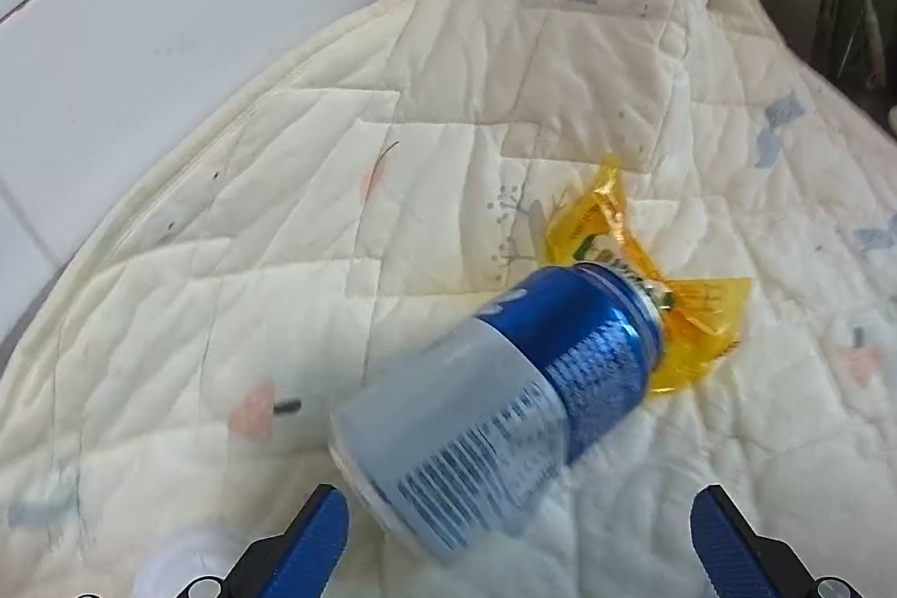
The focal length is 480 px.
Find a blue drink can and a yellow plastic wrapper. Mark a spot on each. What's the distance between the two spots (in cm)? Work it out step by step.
Blue drink can: at (453, 443), depth ≈ 13.0 cm
Yellow plastic wrapper: at (700, 312), depth ≈ 19.6 cm
Gap in the image plane ≈ 10.5 cm
Depth gap = 19.6 - 13.0 = 6.6 cm
Straight-line distance = sqrt(gap in the image plane^2 + depth gap^2) = sqrt(10.5^2 + 6.6^2) = 12.4 cm
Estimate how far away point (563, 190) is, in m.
0.22
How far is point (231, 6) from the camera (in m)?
0.13
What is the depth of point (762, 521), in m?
0.17
